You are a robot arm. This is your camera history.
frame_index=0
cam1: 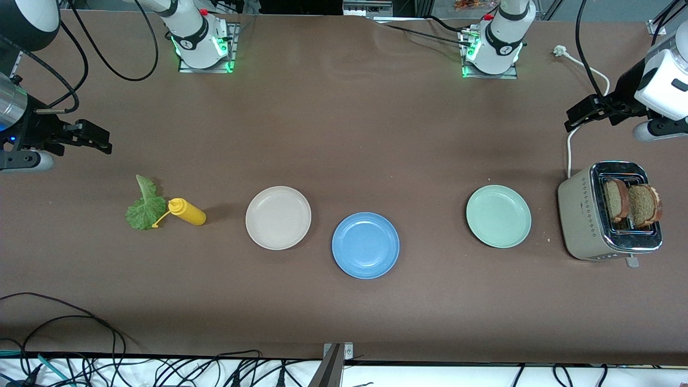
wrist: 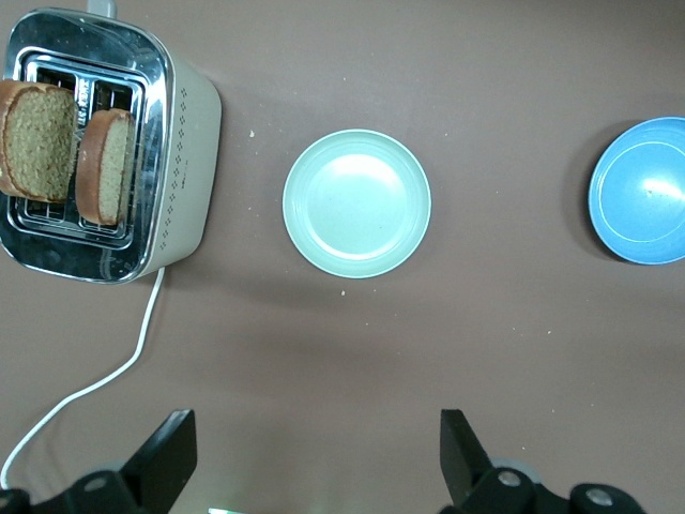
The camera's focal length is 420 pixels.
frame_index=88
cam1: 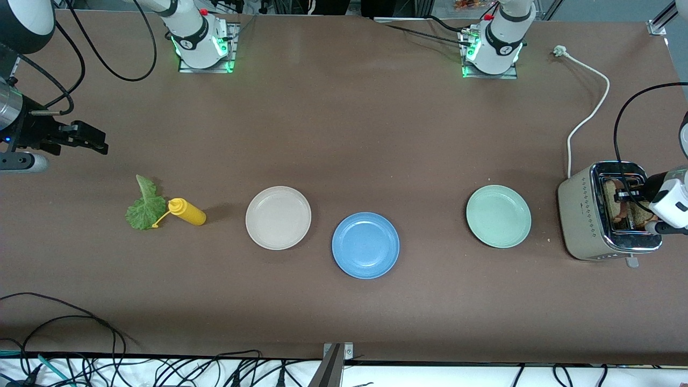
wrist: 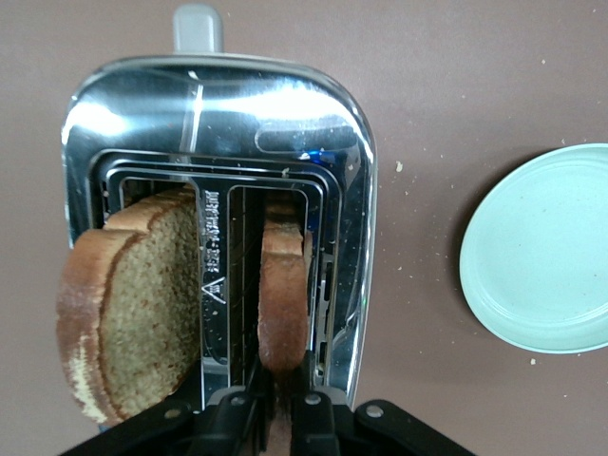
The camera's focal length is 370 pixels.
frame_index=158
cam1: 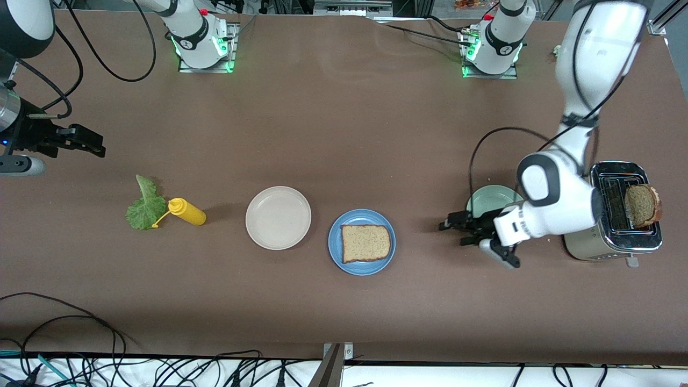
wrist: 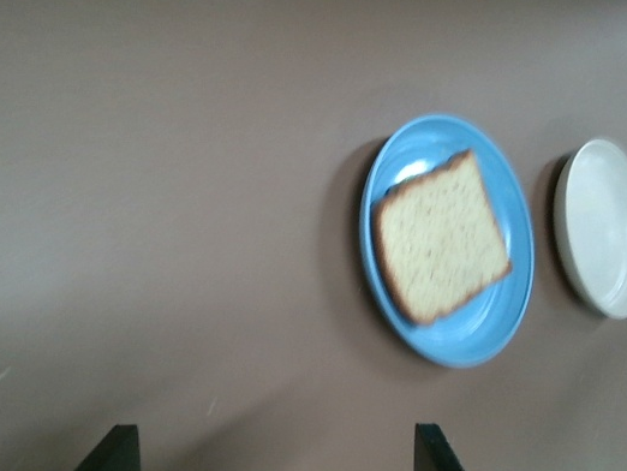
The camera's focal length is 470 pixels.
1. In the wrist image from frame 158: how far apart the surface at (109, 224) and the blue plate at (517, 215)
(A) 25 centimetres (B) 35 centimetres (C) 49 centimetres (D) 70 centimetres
B
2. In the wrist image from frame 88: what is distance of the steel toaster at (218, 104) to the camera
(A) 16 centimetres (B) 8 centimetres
A
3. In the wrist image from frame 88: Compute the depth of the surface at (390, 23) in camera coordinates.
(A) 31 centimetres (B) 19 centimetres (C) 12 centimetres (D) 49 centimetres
A
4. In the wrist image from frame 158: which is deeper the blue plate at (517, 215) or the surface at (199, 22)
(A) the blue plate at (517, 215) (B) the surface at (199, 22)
A
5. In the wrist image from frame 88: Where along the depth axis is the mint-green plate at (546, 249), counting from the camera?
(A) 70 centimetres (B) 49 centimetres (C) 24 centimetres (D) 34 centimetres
D
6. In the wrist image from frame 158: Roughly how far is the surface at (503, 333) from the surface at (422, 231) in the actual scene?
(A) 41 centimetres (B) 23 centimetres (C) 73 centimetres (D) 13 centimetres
D
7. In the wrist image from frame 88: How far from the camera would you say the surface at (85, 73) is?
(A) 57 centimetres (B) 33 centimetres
B
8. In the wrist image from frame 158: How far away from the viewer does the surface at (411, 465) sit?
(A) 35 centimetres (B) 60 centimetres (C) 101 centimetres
A
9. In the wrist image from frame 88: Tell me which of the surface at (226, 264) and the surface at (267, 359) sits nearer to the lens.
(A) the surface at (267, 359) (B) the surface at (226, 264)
A
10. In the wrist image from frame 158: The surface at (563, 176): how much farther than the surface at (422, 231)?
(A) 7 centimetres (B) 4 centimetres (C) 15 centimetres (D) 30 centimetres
C
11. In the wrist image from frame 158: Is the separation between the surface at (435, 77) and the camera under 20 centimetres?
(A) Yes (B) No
B
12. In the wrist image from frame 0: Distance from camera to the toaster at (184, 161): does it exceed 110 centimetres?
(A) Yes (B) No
B
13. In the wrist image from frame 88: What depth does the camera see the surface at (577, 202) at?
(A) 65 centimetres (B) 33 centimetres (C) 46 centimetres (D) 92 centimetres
B
